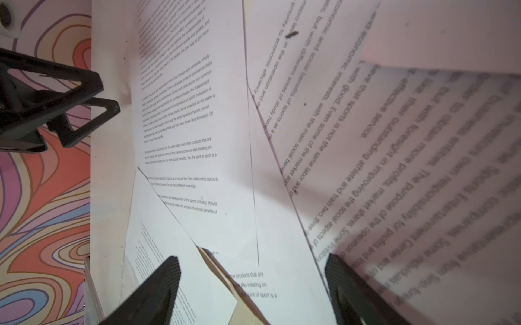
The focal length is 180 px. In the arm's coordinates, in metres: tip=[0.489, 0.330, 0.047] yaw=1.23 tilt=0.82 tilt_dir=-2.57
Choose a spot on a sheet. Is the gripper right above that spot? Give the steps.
Sheet: pixel (395, 146)
Where the gripper would land: (278, 245)
Error right in the image ≈ 0.058 m
Error up in the image ≈ 0.057 m
Image right, in the arm's axes = (cos(yaw), sin(yaw)) = (cos(1.23), sin(1.23)) = (0.334, 0.942)
Image up, in the arm's axes = (-sin(yaw), cos(yaw)) = (-0.942, 0.334)
Move = error right * image right + error up * image up = 0.058 * (0.334, 0.942) + 0.057 * (-0.942, 0.334) = (-0.034, 0.074) m
Target = tip + move = (0.489, 0.330) + (-0.034, 0.074) = (0.455, 0.404) m
Distance to move = sqrt((-0.034)^2 + 0.074^2) = 0.081 m
Lined up (within 0.02 m)? 0.081 >= 0.02, so no
